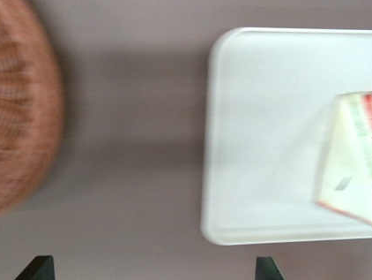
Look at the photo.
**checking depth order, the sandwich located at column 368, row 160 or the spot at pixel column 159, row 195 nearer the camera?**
The sandwich located at column 368, row 160 is closest.

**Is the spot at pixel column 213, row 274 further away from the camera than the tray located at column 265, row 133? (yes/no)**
yes

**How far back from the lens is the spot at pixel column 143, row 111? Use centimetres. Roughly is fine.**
Maybe 37 cm.

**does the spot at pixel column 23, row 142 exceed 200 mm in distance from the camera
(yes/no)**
yes

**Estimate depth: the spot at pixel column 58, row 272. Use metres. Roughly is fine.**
The camera is 0.44 m from the spot at pixel column 58, row 272.

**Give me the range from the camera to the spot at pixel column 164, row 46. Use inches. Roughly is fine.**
I'd estimate 14 in.

